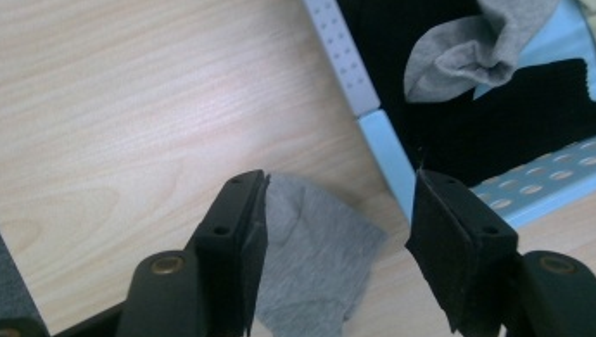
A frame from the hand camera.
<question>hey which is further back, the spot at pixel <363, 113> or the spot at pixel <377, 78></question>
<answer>The spot at pixel <377, 78>.</answer>
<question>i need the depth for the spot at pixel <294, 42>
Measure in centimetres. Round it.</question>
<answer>22cm.</answer>
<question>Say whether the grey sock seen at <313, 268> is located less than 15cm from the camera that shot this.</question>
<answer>No.</answer>
